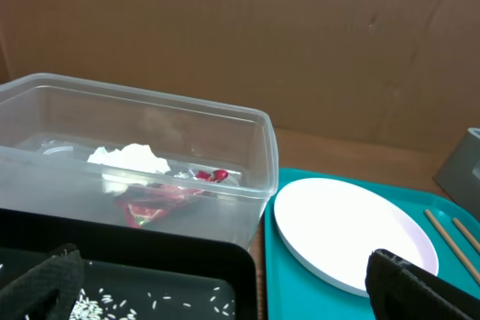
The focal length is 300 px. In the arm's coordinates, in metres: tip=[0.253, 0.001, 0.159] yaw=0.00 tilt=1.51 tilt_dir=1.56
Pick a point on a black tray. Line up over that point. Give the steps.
Black tray: pixel (161, 264)
Where the gripper would land: below the picture
Error right in the picture ≈ -0.033 m
Error up in the picture ≈ 0.124 m
Picture right, in the arm's axes = (cos(yaw), sin(yaw)) = (cos(0.00), sin(0.00)) = (1.000, 0.000)
Picture up, in the arm's axes = (-sin(yaw), cos(yaw)) = (0.000, 1.000)
Move = error right * picture right + error up * picture up = -0.033 * (1.000, 0.000) + 0.124 * (0.000, 1.000) = (-0.033, 0.124) m
New position = tip + move = (0.253, 0.001) + (-0.033, 0.124) = (0.220, 0.125) m
Length of the move = sqrt((-0.033)^2 + 0.124^2) = 0.128 m
Lined up already (within 0.02 m)? 0.128 >= 0.02, so no
